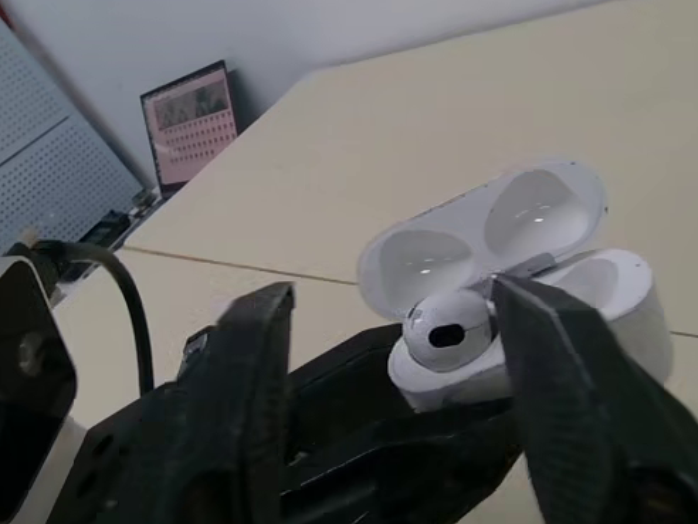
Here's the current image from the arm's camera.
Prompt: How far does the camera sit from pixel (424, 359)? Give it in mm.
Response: 107 millimetres

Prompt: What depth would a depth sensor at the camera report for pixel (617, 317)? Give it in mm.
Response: 90 millimetres

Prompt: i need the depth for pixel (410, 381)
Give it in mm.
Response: 106 millimetres

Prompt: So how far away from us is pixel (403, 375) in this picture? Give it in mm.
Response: 108 millimetres

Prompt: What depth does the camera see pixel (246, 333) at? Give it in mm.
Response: 76 millimetres

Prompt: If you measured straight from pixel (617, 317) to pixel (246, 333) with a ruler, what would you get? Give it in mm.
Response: 60 millimetres

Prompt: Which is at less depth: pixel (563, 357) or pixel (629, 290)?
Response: pixel (563, 357)

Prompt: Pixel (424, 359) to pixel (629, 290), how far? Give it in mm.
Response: 38 millimetres

